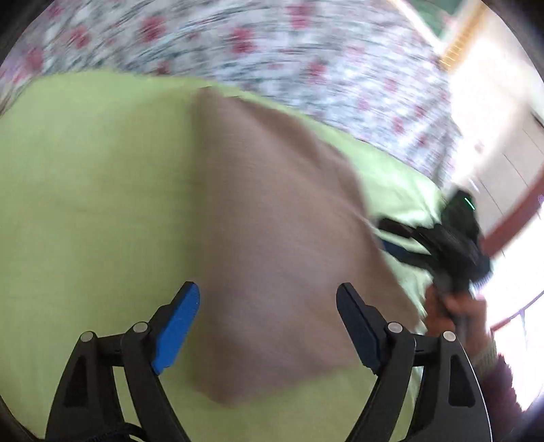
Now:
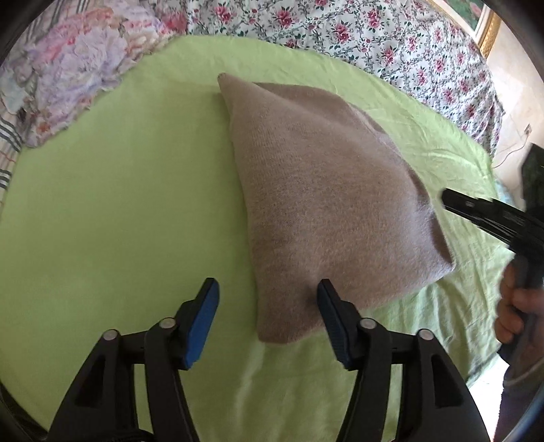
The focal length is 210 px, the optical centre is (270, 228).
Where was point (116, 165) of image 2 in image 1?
out of view
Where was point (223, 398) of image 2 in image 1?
out of view
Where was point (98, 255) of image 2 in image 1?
out of view
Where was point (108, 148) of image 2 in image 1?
out of view
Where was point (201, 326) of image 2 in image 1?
on the gripper
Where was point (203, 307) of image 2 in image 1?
on the gripper
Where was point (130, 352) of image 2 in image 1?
on the gripper
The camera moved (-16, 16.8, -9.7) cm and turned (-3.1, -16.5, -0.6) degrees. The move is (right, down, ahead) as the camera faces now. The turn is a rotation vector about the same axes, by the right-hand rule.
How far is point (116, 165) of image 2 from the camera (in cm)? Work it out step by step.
In image 1: out of view, so can't triangulate
Estimated depth: about 17.5 cm
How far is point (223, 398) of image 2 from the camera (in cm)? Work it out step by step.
In image 1: out of view, so can't triangulate
Estimated depth: about 10.6 cm
